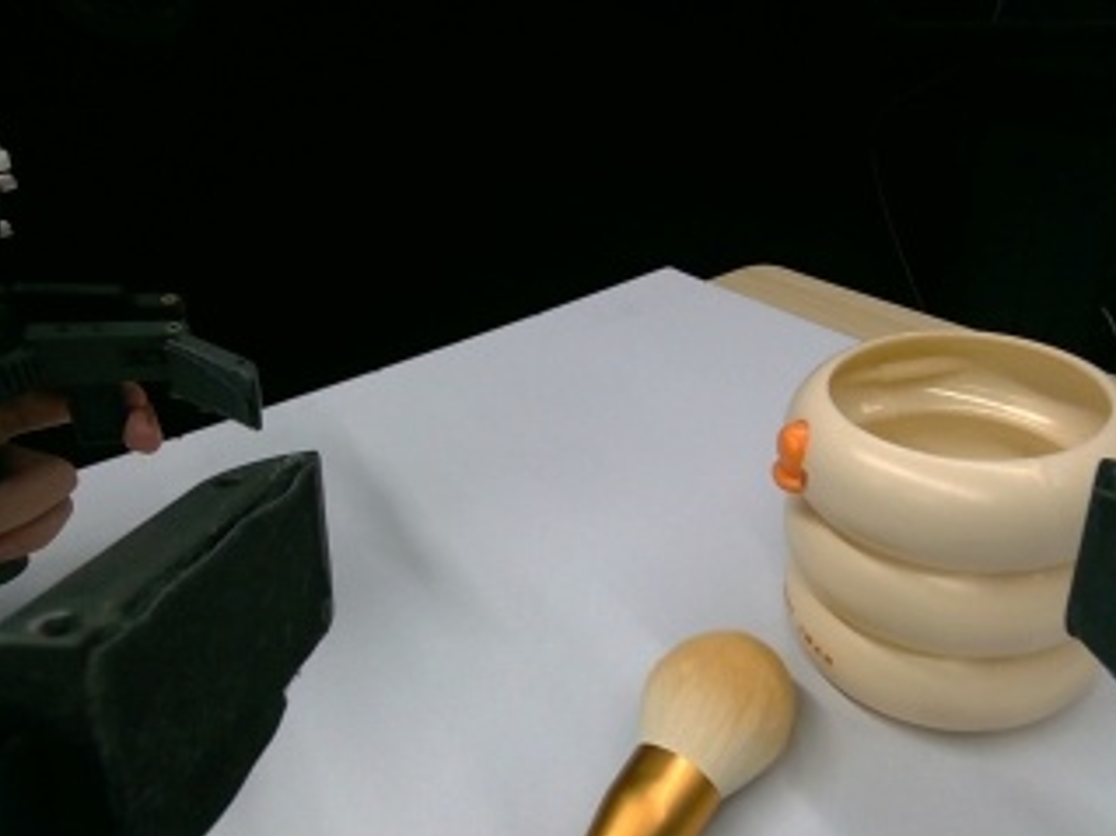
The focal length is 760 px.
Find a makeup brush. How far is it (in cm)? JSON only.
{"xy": [694, 736], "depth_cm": 21.7}
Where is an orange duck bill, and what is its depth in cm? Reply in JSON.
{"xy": [792, 456], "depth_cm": 22.5}
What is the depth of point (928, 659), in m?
0.222
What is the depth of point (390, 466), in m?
0.418
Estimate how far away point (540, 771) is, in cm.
24.6
